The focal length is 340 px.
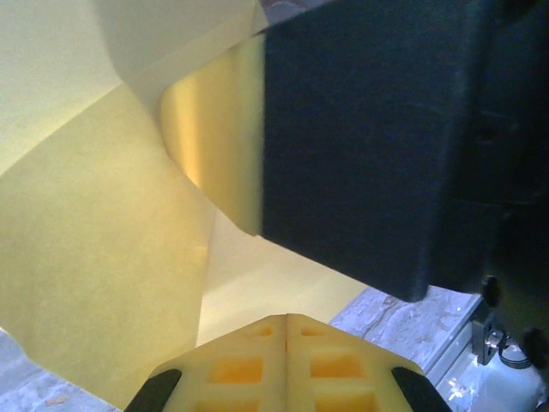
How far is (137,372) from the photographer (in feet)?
0.331

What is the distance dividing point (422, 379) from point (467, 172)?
38mm

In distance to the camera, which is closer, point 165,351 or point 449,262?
point 449,262

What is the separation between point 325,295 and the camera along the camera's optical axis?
0.478 ft

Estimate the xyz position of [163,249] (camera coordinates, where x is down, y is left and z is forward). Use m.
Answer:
(0.012, 0.033, 0.095)

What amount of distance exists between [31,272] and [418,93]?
0.089 m

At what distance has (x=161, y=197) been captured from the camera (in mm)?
91

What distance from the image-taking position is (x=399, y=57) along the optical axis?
0.048 m

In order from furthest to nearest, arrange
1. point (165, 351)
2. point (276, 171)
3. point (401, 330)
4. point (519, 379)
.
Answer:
point (519, 379) > point (401, 330) > point (165, 351) > point (276, 171)

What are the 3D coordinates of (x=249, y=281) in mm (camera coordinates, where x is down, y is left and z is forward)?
(26, 10, 117)

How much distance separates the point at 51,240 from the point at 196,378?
48 millimetres

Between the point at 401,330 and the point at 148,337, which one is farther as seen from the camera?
the point at 401,330

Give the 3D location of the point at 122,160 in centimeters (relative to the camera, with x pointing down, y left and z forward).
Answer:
(-1.1, 3.9, 8.3)

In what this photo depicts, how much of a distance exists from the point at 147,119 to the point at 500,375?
0.394m

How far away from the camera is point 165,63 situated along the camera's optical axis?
0.272ft

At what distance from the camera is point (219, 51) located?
0.090 m

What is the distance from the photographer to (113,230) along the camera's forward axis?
86mm

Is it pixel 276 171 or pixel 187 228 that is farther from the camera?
pixel 187 228

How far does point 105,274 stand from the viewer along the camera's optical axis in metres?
0.088

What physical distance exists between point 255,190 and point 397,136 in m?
0.025

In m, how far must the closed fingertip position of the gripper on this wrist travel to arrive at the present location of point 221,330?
0.032

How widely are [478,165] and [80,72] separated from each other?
0.271 feet

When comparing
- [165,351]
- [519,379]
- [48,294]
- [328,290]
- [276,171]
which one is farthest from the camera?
[519,379]

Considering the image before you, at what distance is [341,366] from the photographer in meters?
0.072

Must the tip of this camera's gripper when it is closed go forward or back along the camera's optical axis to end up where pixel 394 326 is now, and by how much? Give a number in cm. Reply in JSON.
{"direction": "forward", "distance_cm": 9.9}

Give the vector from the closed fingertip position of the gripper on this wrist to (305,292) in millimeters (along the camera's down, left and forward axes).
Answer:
(0, -10, 44)

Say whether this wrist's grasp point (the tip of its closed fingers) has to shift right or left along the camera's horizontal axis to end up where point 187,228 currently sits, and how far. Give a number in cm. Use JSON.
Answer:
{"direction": "left", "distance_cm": 2.8}
